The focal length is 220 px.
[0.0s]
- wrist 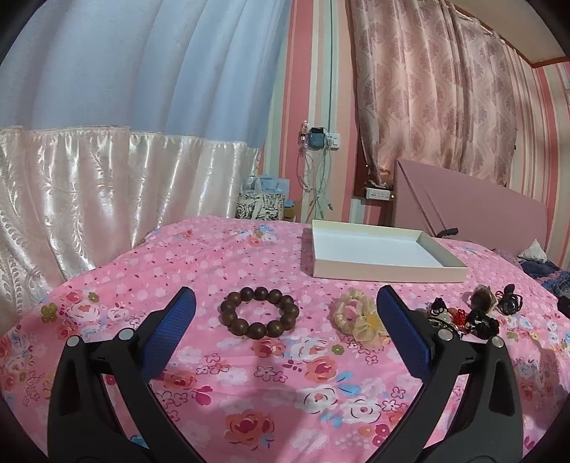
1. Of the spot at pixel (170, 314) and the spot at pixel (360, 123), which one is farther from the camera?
The spot at pixel (360, 123)
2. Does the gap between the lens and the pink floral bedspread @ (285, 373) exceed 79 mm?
Yes
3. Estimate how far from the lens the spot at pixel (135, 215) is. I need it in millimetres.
Approximately 399 mm
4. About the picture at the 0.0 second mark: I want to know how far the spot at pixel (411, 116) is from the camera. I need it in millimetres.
Approximately 1055 mm
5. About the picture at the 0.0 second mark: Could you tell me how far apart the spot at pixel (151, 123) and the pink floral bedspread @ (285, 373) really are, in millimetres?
Approximately 497 mm
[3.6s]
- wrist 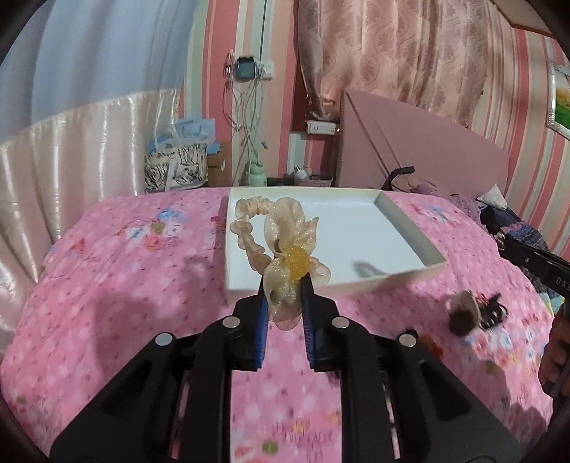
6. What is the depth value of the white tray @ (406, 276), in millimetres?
Approximately 270 mm
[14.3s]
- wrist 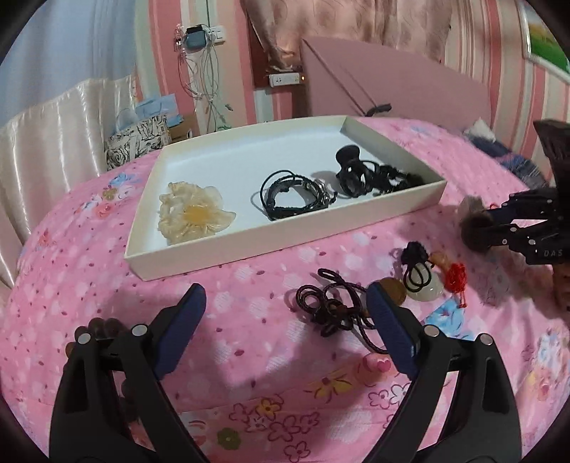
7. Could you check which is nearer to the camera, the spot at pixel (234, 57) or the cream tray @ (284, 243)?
The cream tray @ (284, 243)
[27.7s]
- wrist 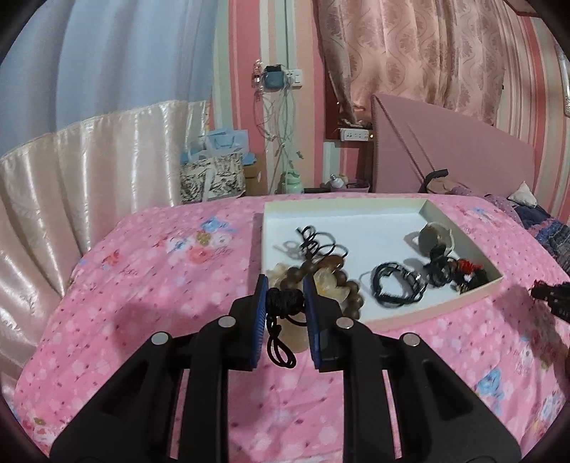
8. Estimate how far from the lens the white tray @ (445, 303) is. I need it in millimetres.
Approximately 178 mm
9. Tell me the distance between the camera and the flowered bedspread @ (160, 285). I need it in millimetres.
Approximately 243 mm
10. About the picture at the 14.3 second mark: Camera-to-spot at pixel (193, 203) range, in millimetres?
Approximately 193 mm
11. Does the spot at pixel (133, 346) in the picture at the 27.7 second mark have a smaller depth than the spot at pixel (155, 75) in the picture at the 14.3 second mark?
Yes
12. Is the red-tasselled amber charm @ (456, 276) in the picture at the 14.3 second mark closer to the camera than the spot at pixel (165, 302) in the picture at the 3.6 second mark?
Yes
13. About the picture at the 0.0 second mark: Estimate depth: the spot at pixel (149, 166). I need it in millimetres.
Approximately 397 mm
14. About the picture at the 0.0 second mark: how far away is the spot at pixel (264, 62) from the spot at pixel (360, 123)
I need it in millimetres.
Approximately 648 mm
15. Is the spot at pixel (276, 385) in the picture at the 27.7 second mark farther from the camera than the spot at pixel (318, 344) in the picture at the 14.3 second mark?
Yes
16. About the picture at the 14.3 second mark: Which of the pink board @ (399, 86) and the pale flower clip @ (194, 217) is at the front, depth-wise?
The pale flower clip
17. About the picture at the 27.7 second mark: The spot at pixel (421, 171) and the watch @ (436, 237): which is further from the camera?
The spot at pixel (421, 171)
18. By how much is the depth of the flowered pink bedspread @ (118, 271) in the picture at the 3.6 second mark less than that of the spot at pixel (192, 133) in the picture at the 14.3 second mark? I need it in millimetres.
659 mm
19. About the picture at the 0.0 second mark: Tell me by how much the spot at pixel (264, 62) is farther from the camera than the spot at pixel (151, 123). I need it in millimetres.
Approximately 351 mm
